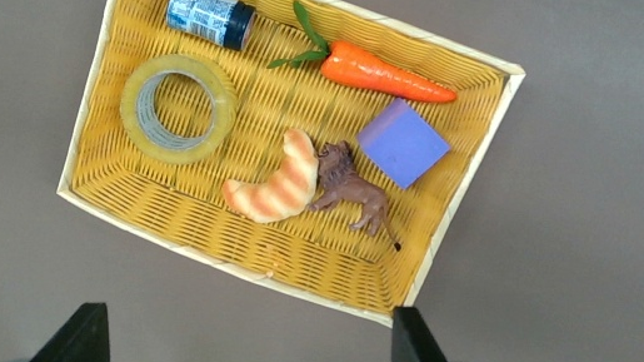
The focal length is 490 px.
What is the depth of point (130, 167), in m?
0.56
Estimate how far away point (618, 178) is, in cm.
51.5
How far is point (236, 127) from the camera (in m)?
0.54
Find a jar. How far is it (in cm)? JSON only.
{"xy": [209, 15], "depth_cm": 46.0}
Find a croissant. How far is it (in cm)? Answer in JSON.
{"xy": [278, 183], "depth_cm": 51.2}
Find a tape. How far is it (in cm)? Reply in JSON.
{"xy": [180, 108], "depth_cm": 53.6}
